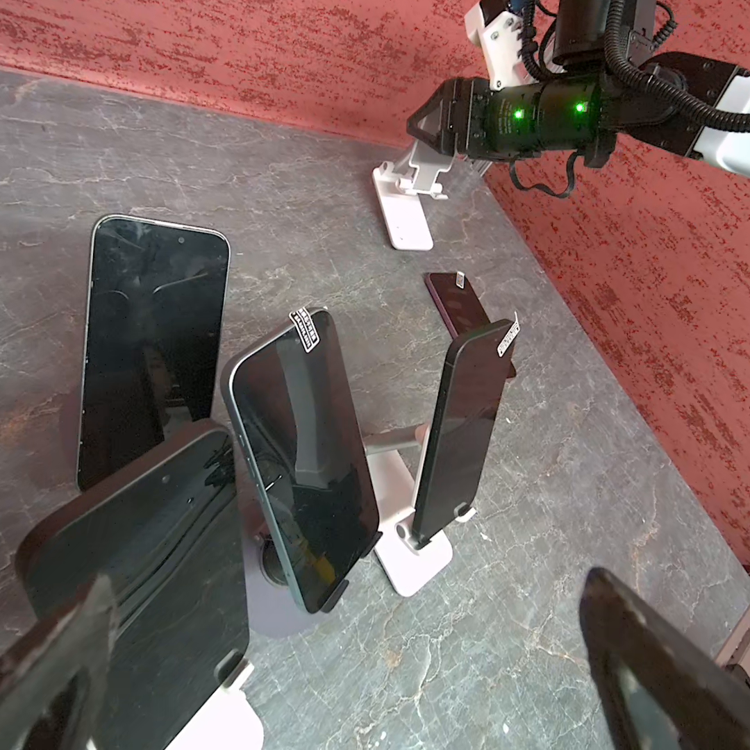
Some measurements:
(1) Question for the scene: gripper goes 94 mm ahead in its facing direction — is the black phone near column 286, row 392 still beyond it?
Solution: yes
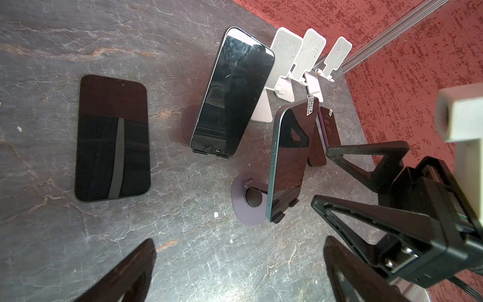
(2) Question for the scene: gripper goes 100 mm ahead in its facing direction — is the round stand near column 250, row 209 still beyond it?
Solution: yes
